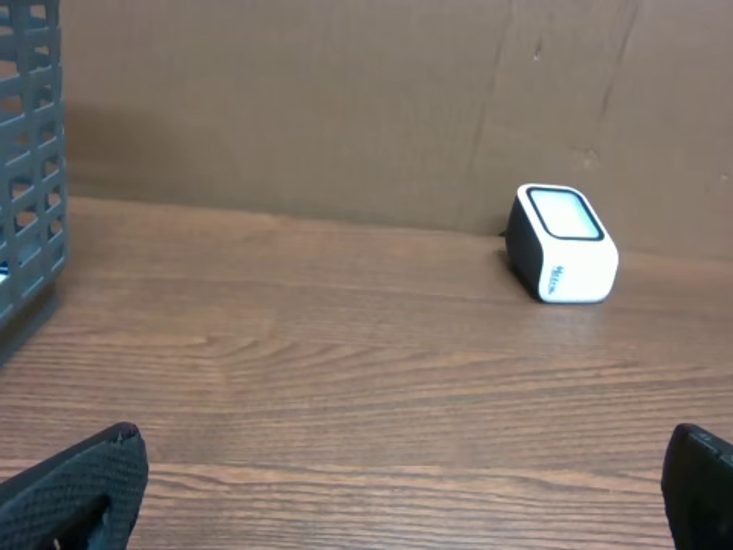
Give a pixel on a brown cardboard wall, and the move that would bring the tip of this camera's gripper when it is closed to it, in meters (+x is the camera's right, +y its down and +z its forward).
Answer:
[362,106], offset (-0.008, -0.229, 0.479)

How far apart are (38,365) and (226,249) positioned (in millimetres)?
212

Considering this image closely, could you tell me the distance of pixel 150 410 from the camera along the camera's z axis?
325mm

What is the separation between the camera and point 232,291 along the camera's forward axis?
46.0 cm

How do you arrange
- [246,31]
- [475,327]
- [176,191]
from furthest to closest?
1. [176,191]
2. [246,31]
3. [475,327]

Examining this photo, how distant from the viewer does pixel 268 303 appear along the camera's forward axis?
0.448m

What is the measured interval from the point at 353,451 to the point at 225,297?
202mm

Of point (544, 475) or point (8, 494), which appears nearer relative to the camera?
point (8, 494)

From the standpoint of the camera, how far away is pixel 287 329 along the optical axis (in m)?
0.419

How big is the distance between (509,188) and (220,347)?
1.349 ft

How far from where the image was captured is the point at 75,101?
1.891ft

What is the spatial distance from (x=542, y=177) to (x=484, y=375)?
328mm

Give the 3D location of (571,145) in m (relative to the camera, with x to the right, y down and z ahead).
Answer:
(0.254, -0.160, 0.598)

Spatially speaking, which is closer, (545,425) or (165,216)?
(545,425)

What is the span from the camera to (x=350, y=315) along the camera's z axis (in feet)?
1.463

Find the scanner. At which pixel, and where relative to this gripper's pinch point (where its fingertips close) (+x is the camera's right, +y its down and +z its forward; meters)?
[564,243], offset (0.195, -0.066, 0.395)

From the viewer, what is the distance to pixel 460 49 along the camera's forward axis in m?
0.543

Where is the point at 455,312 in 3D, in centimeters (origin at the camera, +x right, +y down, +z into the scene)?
(8.6, 3.6, 47.1)

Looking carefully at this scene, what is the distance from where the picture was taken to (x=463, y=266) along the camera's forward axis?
55.9 cm
